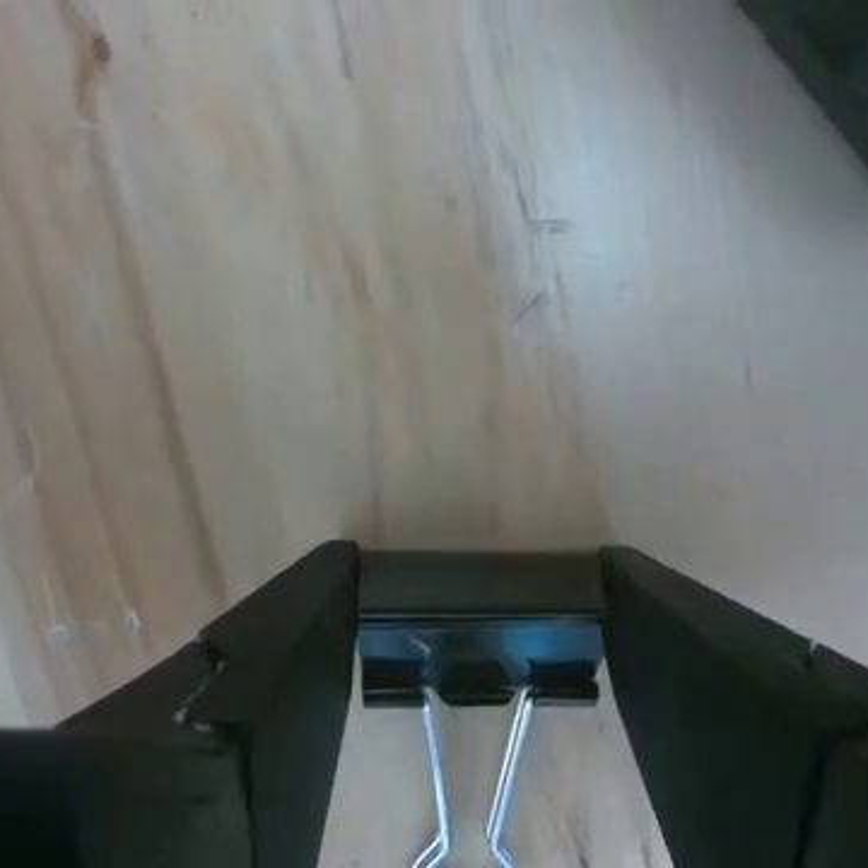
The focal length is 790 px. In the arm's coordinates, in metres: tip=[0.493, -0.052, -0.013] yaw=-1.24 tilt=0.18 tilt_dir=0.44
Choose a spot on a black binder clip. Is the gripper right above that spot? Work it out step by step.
Black binder clip: at (481, 625)
Spot straight below the gripper: (480, 572)
Gap right in the image ≈ -0.001 m
Gap up in the image ≈ -0.001 m
Image right, in the arm's axes = (cos(yaw), sin(yaw)) = (cos(-1.24), sin(-1.24)) = (0.325, -0.946)
Image up, in the arm's axes = (-sin(yaw), cos(yaw)) = (0.946, 0.325)
Move = gap right × image right + gap up × image up = -0.001 × (0.325, -0.946) + (-0.001) × (0.946, 0.325) = (-0.001, 0.001) m
Goal = tip + move = (0.493, -0.052) + (-0.001, 0.001) = (0.492, -0.051) m
Length of the move = √((-0.001)² + 0.001²) = 0.001 m
Lined up (within 0.02 m)? 0.001 < 0.02, so yes
